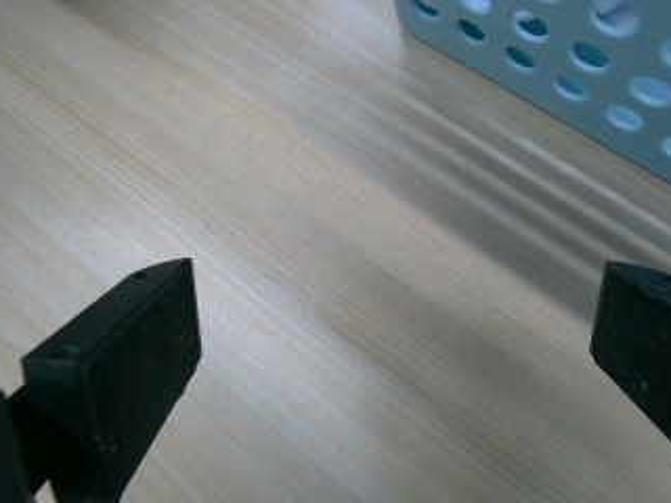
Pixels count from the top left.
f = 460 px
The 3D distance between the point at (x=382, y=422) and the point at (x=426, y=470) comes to 1.8 cm.
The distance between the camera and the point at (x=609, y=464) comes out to 12.2 cm.
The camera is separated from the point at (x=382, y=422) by 13.7 cm.
